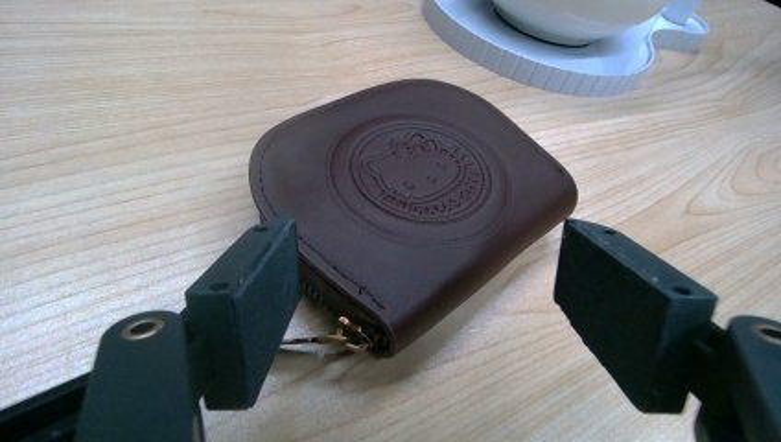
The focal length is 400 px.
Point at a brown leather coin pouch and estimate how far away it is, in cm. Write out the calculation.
Position in the image: (419, 188)
Edges: (331, 104), (480, 285)
Span in pixels = √((480 - 331)² + (285 - 104)²) = 234 px
Physical span ≈ 8.6 cm
Depth = focal length · physical span / span in pixels = 400 · 8.6 / 234 = 14.7 cm
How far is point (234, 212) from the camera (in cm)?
14.6
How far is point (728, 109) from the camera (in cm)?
27.9
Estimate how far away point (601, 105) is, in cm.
24.9
